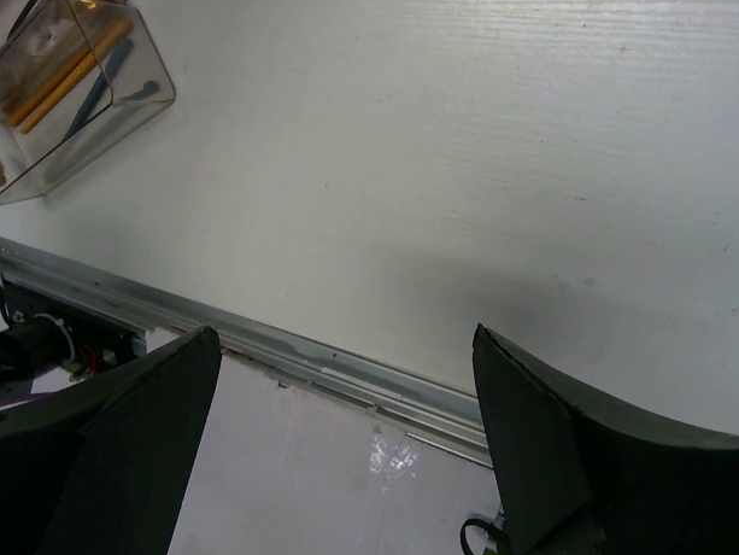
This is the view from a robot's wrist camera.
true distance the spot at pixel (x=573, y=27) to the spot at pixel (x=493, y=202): 0.104 metres
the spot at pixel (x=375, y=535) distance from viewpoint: 0.451 metres
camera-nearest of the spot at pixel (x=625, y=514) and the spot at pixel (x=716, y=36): the spot at pixel (x=625, y=514)
